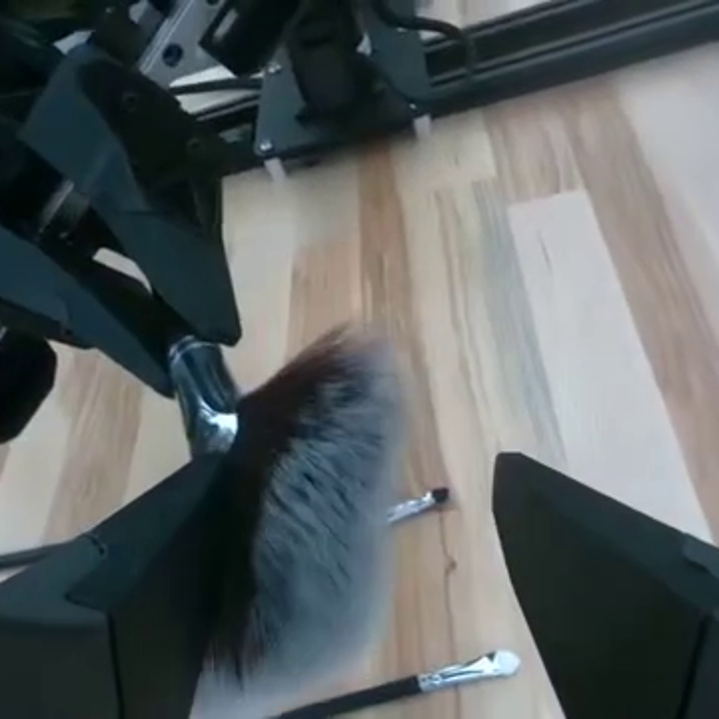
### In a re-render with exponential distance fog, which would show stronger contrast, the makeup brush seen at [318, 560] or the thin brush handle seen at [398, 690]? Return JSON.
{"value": "the makeup brush"}

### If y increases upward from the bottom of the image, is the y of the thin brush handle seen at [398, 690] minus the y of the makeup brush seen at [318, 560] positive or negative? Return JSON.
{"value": "negative"}

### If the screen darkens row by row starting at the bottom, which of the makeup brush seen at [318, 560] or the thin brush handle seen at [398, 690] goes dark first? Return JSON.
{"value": "the thin brush handle"}

